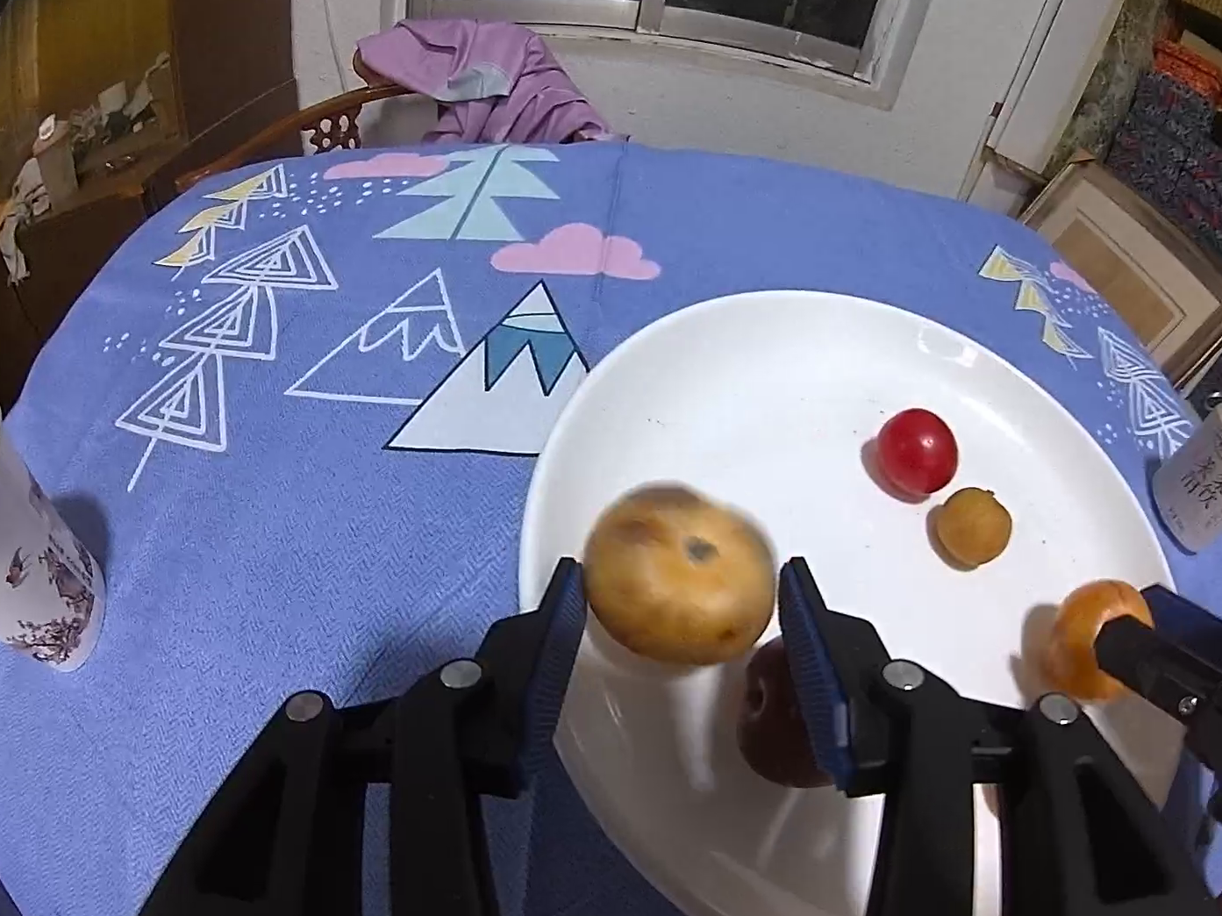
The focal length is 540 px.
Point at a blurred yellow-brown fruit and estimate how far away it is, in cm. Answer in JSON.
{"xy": [681, 587], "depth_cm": 10.4}
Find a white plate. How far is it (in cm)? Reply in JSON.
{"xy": [777, 354], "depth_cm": 21.4}
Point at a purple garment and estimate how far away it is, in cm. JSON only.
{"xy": [488, 82], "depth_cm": 67.4}
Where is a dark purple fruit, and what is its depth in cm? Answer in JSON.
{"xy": [773, 714], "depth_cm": 10.9}
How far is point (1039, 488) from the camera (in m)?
0.21
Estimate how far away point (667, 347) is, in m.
0.19
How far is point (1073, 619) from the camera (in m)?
0.14
